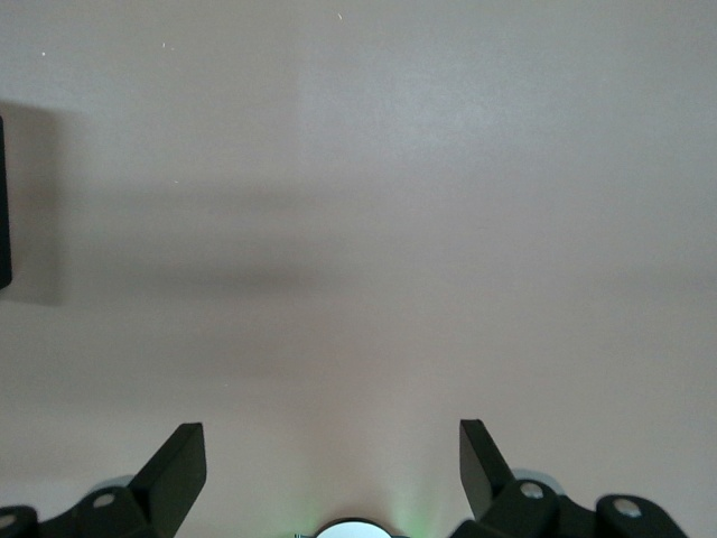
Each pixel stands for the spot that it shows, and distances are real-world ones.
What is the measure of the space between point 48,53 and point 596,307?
0.761m

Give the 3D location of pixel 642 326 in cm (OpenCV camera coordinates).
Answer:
(40.0, 8.0, 61.1)

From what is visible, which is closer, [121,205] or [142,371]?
[121,205]

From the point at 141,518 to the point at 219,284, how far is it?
50.8 cm

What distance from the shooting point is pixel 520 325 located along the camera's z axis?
0.607 meters

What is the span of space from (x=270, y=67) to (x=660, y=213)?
529 millimetres

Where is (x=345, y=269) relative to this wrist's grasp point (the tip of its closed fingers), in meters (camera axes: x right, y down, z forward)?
(-0.010, -0.061, 0.416)

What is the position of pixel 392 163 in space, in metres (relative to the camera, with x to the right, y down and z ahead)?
(0.039, -0.134, 0.541)

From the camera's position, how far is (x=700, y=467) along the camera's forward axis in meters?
0.684

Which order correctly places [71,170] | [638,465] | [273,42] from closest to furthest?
[273,42] → [71,170] → [638,465]

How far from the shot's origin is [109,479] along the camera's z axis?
671 millimetres

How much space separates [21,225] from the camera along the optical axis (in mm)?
555

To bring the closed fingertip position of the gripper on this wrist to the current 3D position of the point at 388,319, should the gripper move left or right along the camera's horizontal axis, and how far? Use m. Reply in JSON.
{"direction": "right", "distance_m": 0.048}

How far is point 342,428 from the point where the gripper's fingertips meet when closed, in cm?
51.8

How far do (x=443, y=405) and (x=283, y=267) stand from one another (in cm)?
31.0

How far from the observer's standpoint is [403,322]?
0.603 m

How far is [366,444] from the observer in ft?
2.163

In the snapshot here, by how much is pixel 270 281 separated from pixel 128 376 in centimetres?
25.5

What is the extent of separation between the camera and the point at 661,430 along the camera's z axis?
0.663 metres

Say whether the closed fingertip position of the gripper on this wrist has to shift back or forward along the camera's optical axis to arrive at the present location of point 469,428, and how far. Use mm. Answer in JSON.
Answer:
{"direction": "back", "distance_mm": 23}

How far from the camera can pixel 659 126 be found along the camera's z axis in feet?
1.748

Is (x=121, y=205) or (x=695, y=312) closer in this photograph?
(x=121, y=205)

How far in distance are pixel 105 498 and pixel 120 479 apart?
0.703m

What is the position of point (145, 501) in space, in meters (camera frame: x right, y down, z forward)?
(-0.057, 0.060, 0.112)

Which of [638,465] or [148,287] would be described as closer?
[148,287]

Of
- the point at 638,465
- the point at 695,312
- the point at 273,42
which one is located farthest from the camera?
the point at 638,465

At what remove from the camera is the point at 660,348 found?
621 mm
